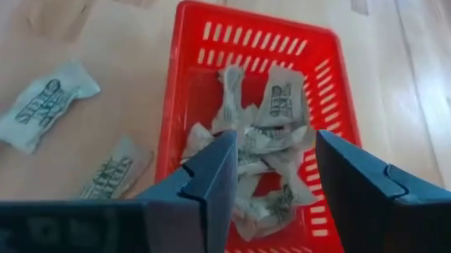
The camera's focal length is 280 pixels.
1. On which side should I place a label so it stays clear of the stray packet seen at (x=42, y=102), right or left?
right
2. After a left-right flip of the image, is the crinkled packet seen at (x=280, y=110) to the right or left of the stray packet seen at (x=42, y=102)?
left
